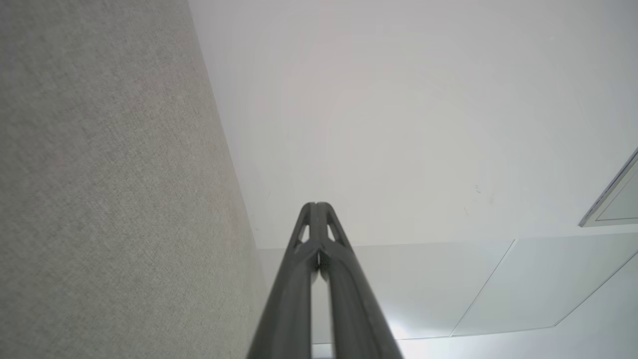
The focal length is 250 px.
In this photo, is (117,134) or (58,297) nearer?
(58,297)

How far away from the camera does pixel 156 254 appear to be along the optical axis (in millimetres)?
218

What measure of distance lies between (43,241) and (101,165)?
0.060m

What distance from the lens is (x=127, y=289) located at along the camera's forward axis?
18.2cm

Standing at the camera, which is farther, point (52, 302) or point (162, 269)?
point (162, 269)

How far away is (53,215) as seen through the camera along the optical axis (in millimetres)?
133

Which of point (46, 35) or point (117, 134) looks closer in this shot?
point (46, 35)

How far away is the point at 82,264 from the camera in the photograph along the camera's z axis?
0.487 ft

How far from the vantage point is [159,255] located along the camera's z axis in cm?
22.3

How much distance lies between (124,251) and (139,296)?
0.138 ft

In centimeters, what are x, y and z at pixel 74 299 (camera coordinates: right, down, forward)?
(-14.5, 7.8, 14.0)

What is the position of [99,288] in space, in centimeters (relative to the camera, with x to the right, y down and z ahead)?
(-14.5, 7.9, 15.8)

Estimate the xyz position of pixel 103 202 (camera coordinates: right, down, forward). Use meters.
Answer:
(-0.148, 0.022, 0.167)

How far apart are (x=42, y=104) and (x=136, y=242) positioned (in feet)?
0.383

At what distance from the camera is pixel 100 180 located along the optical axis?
0.545ft

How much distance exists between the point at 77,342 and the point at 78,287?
1.33 inches

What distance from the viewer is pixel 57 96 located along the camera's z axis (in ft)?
0.455

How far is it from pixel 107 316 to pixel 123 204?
3.09 inches

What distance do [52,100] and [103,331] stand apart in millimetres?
152

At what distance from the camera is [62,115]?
14.1 centimetres

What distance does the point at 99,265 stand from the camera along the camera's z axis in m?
0.160
